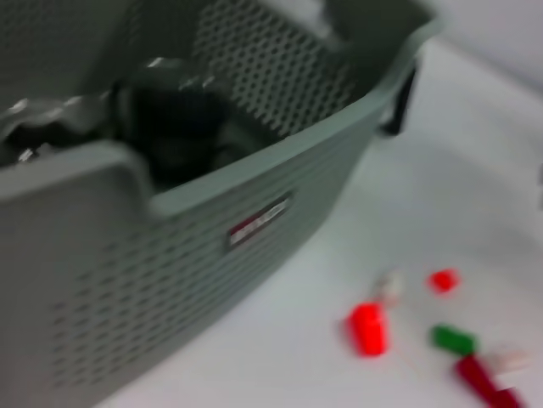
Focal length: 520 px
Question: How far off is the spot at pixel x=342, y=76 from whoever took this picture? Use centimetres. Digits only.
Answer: 41.5

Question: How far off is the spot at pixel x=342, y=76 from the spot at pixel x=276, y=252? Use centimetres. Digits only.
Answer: 16.3

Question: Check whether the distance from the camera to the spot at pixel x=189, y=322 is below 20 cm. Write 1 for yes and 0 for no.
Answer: 0

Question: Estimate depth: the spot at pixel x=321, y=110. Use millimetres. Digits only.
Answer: 441

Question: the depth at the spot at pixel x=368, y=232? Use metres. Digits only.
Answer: 0.462

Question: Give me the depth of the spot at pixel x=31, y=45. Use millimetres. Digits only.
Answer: 406

